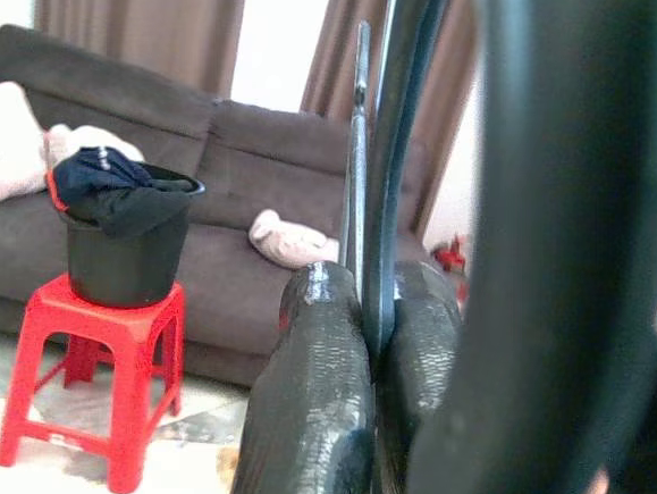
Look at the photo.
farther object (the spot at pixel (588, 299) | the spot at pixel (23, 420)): the spot at pixel (23, 420)
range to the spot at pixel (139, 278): 1.011 metres
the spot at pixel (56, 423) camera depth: 1.166 metres
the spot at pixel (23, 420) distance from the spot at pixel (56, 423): 0.176 metres
